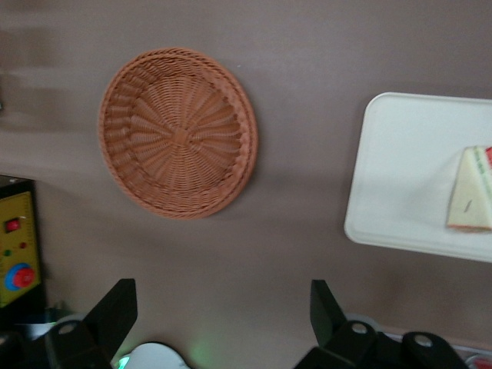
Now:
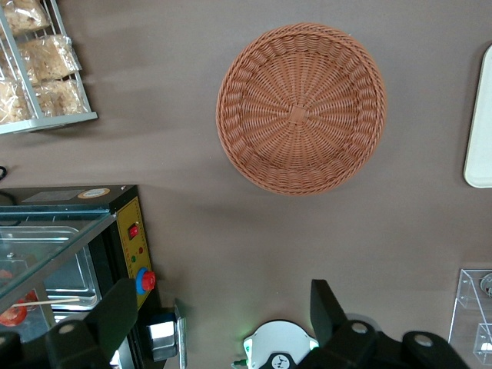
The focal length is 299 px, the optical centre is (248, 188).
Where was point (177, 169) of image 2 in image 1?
[72, 171]
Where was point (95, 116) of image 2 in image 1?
[0, 107]
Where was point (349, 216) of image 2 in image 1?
[231, 248]
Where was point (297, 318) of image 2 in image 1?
[176, 344]
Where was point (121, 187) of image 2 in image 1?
[12, 179]
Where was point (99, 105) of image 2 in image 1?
[4, 97]
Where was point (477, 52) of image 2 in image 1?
[361, 103]
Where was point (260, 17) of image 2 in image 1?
[156, 36]
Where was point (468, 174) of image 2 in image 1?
[350, 225]
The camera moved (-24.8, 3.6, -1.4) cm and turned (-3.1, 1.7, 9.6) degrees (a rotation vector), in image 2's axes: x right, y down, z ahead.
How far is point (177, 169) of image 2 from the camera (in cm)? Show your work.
Same point in image 1: (72, 171)
Lens distortion: small
Corrected for the turn = (72, 171) rotated by (3.1, -1.7, -9.6) degrees = (58, 185)
Parallax in x = 58 - 177 = -119 px
Pixels from centre = 58 - 248 = -190 px
Depth = (focal length * move right - pixels from centre * move ahead) / parallax = (299 * (-24.8) - (-190) * (-1.4)) / (-119) = (-7415.2 - 266) / (-119) = -7681.2 / (-119) = 64.5 cm
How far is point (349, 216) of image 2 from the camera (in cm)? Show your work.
Same point in image 1: (231, 248)
Lens distortion: small
Corrected for the turn = (231, 248) rotated by (3.1, -1.7, -9.6) degrees = (231, 234)
Parallax in x = 231 - 349 = -118 px
Pixels from centre = 231 - 248 = -17 px
Depth = (focal length * move right - pixels from centre * move ahead) / parallax = (299 * (-24.8) - (-17) * (-1.4)) / (-118) = (-7415.2 - 23.8) / (-118) = -7439 / (-118) = 63.0 cm
